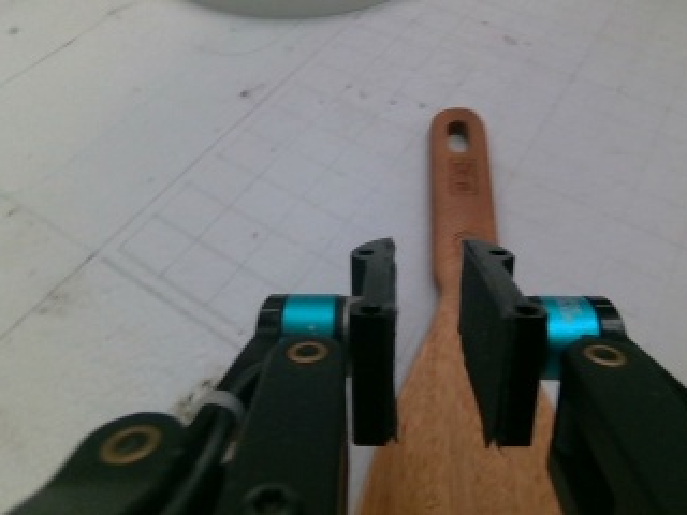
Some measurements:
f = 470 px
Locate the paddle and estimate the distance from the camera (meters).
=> column 460, row 207, 0.179 m
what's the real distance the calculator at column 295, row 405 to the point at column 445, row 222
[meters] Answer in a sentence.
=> No calculator in view, so I can't say.
